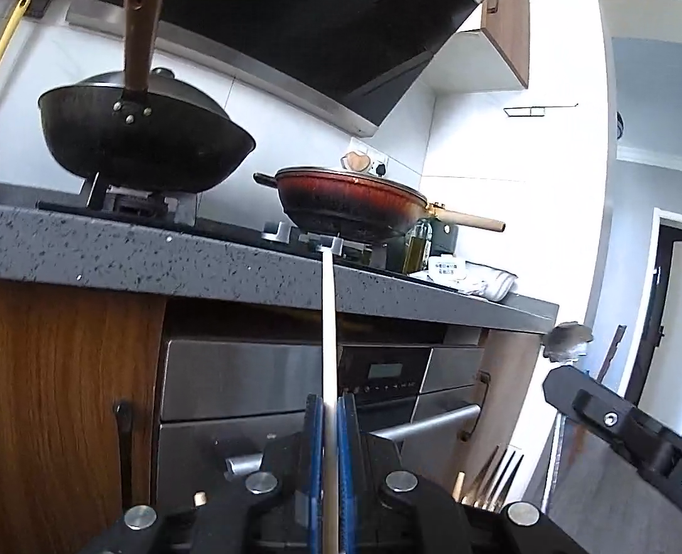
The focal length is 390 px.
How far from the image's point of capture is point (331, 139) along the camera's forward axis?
1.078 metres

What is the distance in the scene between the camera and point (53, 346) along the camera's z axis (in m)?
0.216

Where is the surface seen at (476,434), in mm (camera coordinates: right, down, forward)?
(309, 347, 781)

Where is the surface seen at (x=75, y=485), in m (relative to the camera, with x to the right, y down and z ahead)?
(-0.222, 0.169, 0.231)

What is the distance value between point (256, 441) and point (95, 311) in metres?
0.210

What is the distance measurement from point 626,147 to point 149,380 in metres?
4.109

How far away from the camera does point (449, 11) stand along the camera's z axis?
87.3 cm

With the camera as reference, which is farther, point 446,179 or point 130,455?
point 446,179

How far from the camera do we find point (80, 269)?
0.670 feet

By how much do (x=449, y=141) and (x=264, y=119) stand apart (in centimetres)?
71.5

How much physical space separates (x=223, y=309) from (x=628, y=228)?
3691 millimetres

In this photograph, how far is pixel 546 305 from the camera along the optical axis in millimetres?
1000

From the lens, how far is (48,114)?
0.373m

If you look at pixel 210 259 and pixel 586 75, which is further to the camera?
pixel 586 75

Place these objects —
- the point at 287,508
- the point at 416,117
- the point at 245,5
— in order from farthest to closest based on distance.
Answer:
the point at 416,117 → the point at 245,5 → the point at 287,508

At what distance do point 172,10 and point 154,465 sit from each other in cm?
83.3

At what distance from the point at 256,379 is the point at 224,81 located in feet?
2.530

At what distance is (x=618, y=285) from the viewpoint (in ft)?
9.222

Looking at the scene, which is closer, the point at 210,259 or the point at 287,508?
the point at 287,508

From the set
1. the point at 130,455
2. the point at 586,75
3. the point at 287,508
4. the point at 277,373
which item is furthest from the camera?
the point at 586,75

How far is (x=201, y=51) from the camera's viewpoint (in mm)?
722

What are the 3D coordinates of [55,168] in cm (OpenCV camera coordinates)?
(-56.4, -23.5, 59.9)

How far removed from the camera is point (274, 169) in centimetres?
96.7
